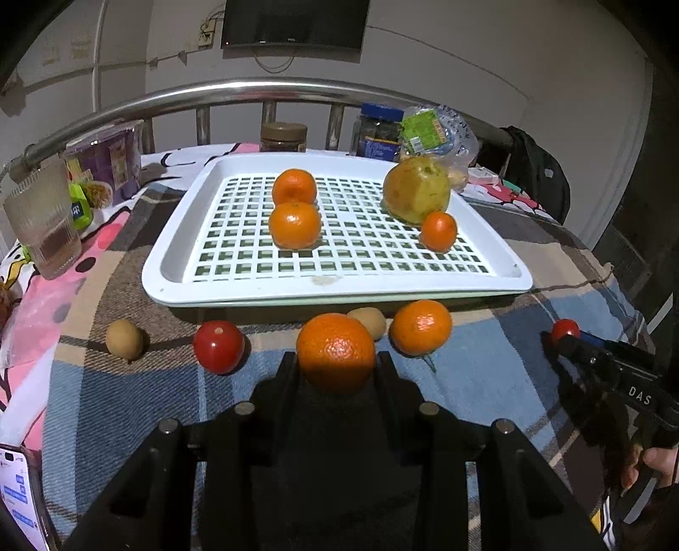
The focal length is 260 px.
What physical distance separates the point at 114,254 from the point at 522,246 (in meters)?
0.499

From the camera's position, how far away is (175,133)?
111.4cm

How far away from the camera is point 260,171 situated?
0.996ft

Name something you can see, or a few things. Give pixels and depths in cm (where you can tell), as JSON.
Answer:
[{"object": "glass cup", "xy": [43, 229]}, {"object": "phone", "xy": [17, 488]}, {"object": "orange", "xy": [420, 326], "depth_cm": 14.3}, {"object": "metal rail", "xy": [212, 93], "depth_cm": 36.1}, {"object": "white slotted tray", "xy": [238, 293], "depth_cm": 13.2}, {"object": "plastic bag", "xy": [441, 136], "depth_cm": 35.0}]

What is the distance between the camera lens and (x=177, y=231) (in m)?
0.166

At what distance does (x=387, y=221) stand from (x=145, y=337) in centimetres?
24.0

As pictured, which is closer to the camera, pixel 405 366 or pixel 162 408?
pixel 162 408

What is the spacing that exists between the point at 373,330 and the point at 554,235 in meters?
0.512

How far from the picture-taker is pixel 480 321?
0.635 ft

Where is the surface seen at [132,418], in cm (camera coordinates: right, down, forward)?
(-11.4, 7.1, 10.0)

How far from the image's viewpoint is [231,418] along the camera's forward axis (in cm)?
7.0

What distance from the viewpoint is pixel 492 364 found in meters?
0.165

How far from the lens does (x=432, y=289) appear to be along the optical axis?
0.509 ft

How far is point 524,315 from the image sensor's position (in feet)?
0.685

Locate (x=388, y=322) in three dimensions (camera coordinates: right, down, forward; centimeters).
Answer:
(3.7, 2.2, 18.1)

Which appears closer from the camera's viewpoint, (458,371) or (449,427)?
(449,427)

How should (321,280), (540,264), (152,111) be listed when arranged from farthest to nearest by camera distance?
(152,111)
(540,264)
(321,280)

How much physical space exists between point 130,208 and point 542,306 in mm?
497
